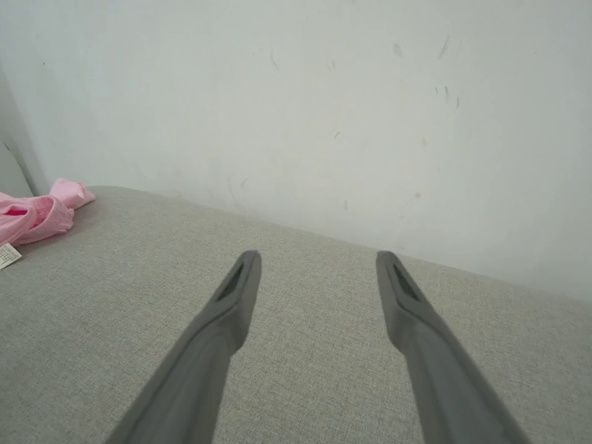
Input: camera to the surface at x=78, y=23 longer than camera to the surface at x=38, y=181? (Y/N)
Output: N
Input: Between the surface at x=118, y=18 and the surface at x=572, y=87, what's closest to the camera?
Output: The surface at x=572, y=87
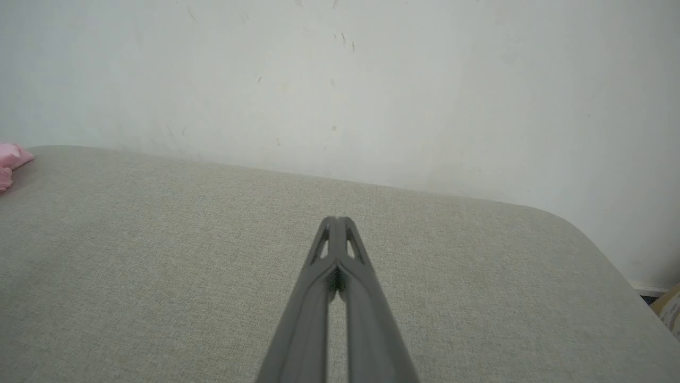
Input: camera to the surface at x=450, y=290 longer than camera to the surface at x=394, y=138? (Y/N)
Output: N
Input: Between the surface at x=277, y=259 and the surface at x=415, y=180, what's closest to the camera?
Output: The surface at x=277, y=259
